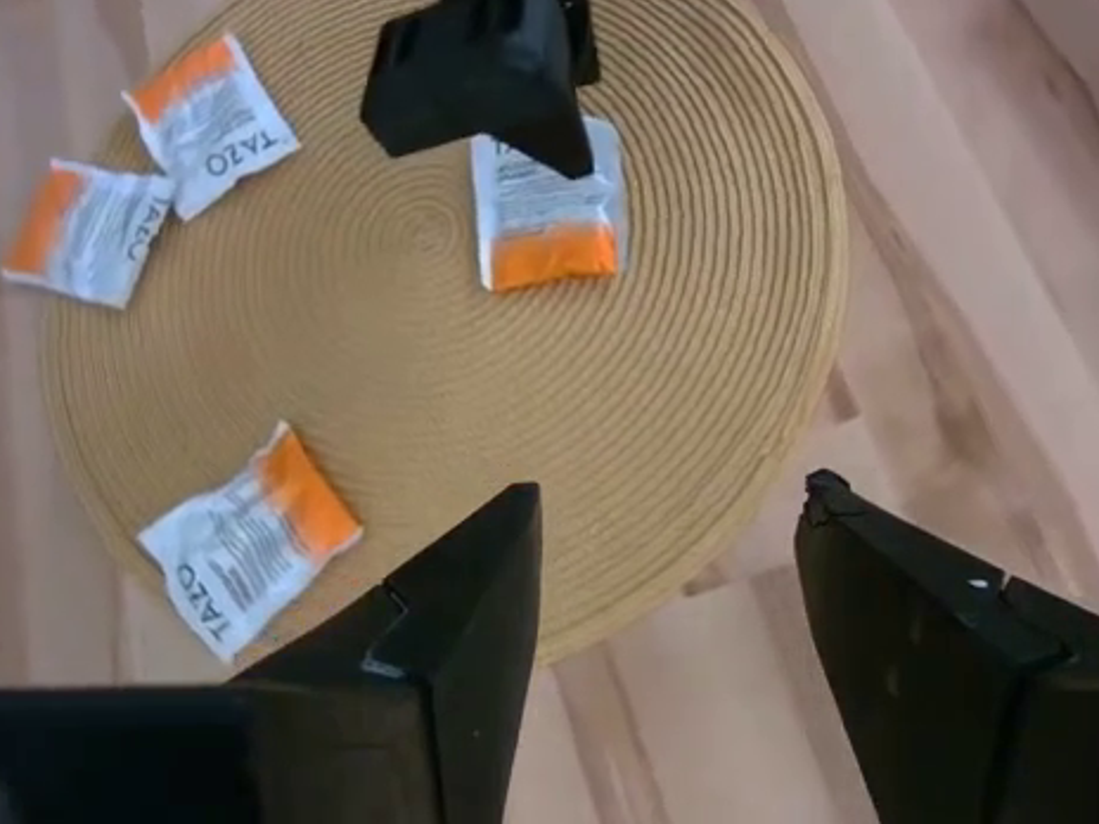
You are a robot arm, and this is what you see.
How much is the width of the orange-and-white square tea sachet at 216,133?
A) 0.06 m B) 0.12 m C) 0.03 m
A
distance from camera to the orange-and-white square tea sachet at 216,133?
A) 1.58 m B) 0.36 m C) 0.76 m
B
